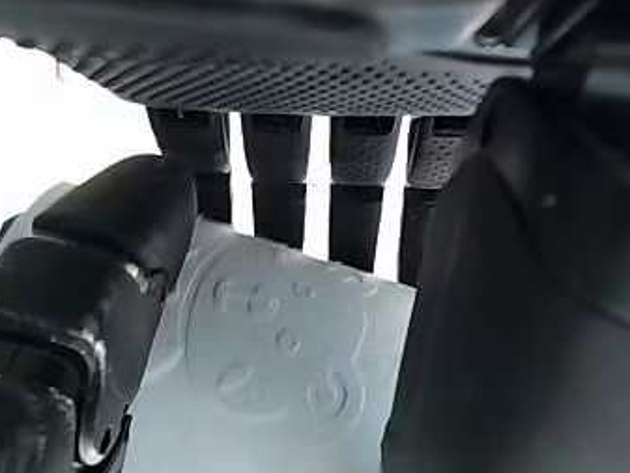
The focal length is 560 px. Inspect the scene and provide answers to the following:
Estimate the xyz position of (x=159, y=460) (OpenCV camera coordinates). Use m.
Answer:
(-0.028, 0.041, 0.099)

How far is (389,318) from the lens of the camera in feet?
0.353

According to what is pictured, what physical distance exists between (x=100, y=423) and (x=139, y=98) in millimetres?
51

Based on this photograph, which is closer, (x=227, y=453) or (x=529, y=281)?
(x=529, y=281)

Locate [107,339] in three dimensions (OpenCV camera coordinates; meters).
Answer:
(-0.028, 0.014, 0.074)

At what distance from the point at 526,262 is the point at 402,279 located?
0.110 m

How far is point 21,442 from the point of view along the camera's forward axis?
0.059 metres

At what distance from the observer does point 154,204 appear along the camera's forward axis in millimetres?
89

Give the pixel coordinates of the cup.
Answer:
(264, 365)

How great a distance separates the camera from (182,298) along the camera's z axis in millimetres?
109

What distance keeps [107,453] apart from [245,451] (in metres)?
0.026

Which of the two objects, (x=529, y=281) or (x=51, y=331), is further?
(x=51, y=331)

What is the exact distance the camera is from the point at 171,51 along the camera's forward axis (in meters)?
0.066

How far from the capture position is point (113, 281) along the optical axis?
0.076 m

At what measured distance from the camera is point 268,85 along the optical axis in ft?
0.285

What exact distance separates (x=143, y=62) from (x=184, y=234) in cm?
3.2

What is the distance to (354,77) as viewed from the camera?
0.079 meters
